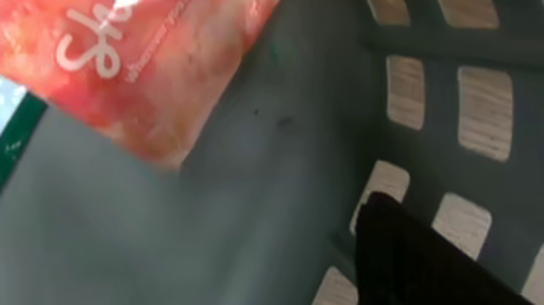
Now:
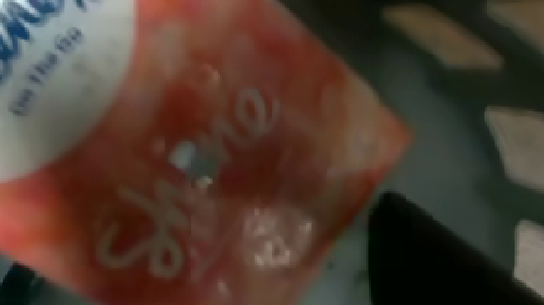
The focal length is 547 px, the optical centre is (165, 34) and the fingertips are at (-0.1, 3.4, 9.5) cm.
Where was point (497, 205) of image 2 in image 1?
[373, 50]
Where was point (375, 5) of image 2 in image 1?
out of view
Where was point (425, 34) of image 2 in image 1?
out of view
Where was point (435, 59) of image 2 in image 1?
out of view
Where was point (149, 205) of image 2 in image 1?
[91, 23]
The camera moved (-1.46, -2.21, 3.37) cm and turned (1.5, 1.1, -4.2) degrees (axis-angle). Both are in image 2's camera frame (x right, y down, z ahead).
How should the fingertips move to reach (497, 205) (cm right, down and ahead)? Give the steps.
Same point in image 1: (373, 50)
Lens distortion: small
With the camera's turn undone = (373, 50) rotated by (-1.5, -1.1, 4.2) degrees = (359, 79)
Disparity in x = 359 − 497 = -138 px
Pixels from centre = 359 − 165 = 194 px
Depth = (focal length × move right − pixels from centre × move ahead) ÷ disparity = (547 × (-1.46) − 194 × 3.37) ÷ (-138) = (-798.62 − 653.78) ÷ (-138) = -1452.4 ÷ (-138) = 10.5 cm
Right of the camera = (x − centre x) × depth ÷ focal length = (497 − 165) × 10.5 ÷ 547 = 6.4 cm
Down from the camera = (y − centre y) × depth ÷ focal length = (205 − 34) × 10.5 ÷ 547 = 3.3 cm
Offset = (right, down, depth) − fingertips = (6.4, 3.3, 10.5) − (-0.1, 3.4, 9.5) = (6.5, -0.1, 1.0) cm
Between the fingers? no
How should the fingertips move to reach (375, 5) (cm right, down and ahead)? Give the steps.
Same point in image 1: out of view, so can't triangulate
Depth by eye ≈ 8.7 cm
Right of the camera = (x − centre x) × depth ÷ focal length = (375 − 165) × 8.7 ÷ 547 = 3.3 cm
Down from the camera = (y − centre y) × depth ÷ focal length = (5 − 34) × 8.7 ÷ 547 = -0.5 cm
Offset = (right, down, depth) − fingertips = (3.3, -0.5, 8.7) − (-0.1, 3.4, 9.5) = (3.4, -3.9, -0.8) cm
Between the fingers? no
